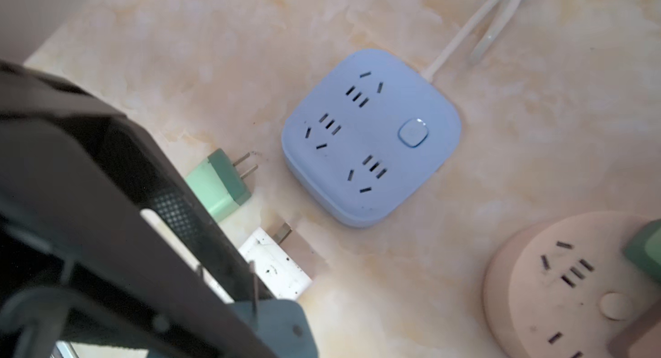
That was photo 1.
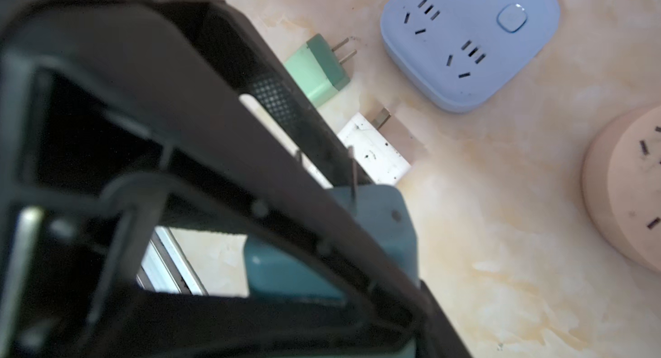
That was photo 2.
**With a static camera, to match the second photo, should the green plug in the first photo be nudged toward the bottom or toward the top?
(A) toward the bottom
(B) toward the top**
(B) toward the top

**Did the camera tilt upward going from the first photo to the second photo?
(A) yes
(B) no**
(B) no

